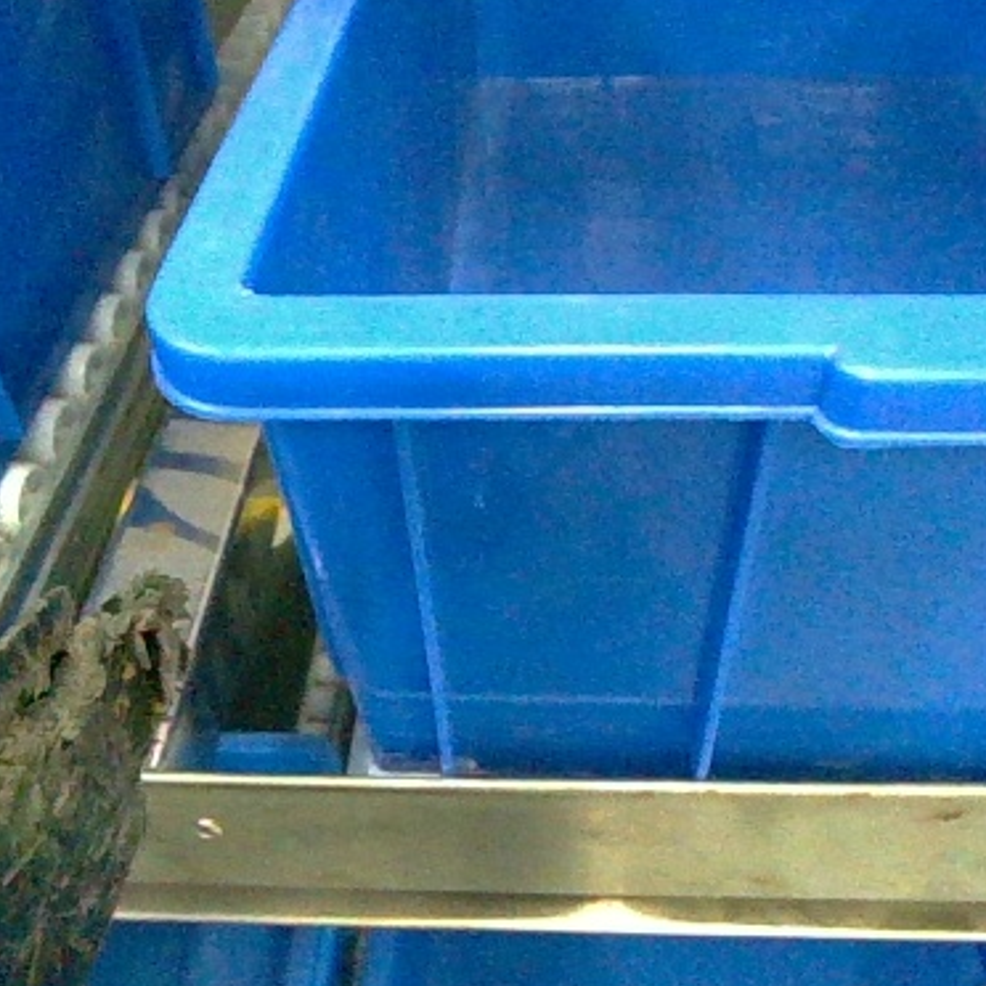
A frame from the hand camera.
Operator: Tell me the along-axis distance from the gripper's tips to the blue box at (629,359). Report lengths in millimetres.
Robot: 74 mm.
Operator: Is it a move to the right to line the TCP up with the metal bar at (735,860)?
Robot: Yep.
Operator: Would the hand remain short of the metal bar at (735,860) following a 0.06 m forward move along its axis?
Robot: Yep.
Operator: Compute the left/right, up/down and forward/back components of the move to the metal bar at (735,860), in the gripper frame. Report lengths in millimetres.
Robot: Right: 47 mm, down: 177 mm and forward: 105 mm.
